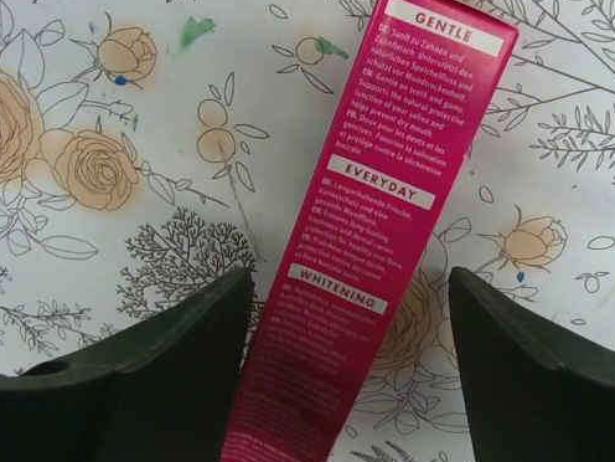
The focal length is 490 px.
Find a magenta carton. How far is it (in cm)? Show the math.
Location: (434, 54)
Edges: (302, 207), (422, 251)
Apparent size = √((422 - 302)² + (251 - 207)²) = 128 px
Physical size ≈ 3.0 cm
Distance from the camera = focal length · physical size / apparent size = 490 · 3.0 / 128 = 11.5 cm
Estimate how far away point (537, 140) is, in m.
0.146
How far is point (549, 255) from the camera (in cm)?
15.5
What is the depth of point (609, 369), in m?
0.074
